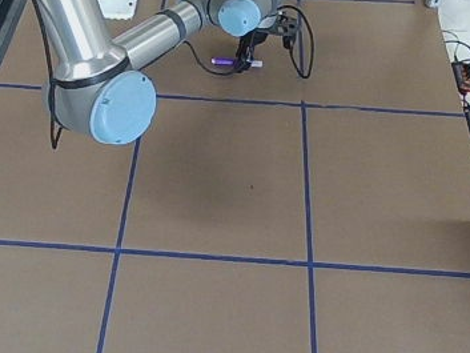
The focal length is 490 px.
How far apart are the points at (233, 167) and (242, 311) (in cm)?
31.6
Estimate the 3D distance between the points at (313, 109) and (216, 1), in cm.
38.6
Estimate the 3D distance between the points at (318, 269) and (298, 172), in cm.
22.3
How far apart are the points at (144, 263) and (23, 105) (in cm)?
51.5
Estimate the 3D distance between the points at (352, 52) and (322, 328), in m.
0.725
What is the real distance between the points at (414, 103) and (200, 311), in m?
0.731
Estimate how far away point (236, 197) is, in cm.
109.2
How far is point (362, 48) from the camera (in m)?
1.348
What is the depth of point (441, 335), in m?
0.931
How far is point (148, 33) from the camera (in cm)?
96.8
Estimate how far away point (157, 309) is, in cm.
95.6
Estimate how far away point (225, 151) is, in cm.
116.0
